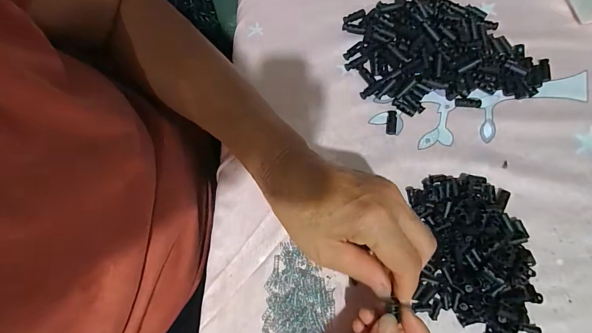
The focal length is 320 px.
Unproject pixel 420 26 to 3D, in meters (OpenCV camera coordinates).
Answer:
(0.132, -0.149, 0.338)

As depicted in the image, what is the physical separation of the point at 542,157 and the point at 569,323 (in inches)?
6.16

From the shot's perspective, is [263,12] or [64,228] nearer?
[64,228]

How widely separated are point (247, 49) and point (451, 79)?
0.223 m

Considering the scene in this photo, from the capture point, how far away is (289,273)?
297mm

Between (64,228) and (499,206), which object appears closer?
(64,228)

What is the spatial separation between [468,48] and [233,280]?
338 millimetres

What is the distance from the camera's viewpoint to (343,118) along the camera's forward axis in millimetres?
334

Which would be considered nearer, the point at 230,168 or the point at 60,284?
the point at 60,284

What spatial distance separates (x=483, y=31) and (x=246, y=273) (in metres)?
0.360

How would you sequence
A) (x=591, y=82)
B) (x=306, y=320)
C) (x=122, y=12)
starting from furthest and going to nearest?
(x=591, y=82) → (x=306, y=320) → (x=122, y=12)

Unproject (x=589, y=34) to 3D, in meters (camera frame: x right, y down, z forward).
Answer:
(0.334, -0.150, 0.364)

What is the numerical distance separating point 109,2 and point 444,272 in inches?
14.09

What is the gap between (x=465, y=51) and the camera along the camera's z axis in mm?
340

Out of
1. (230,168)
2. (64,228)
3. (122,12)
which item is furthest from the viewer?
(230,168)

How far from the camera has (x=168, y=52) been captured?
0.856 feet

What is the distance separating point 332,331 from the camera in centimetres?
28.7

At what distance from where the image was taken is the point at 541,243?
0.309 m

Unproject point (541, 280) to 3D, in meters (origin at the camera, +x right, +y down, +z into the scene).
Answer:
(0.230, 0.107, 0.299)

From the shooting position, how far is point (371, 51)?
344 millimetres

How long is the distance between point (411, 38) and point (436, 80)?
5.2cm

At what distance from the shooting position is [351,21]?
0.357m

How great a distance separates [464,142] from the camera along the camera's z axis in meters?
0.332
